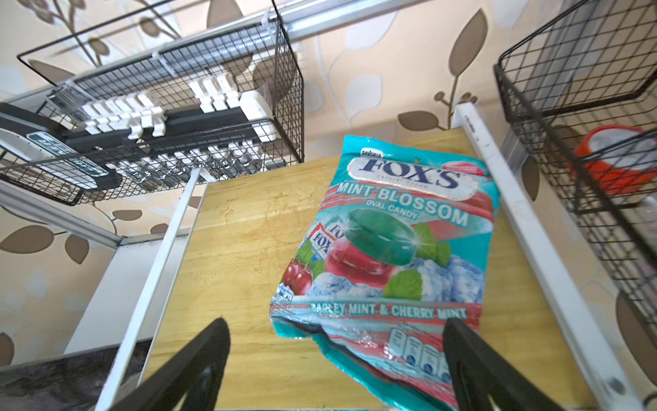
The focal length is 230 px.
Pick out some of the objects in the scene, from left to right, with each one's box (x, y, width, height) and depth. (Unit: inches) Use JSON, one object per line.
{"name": "black wire basket", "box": [0, 5, 304, 200], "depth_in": 12.7}
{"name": "teal candy bag", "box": [270, 136, 229, 275], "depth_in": 5.7}

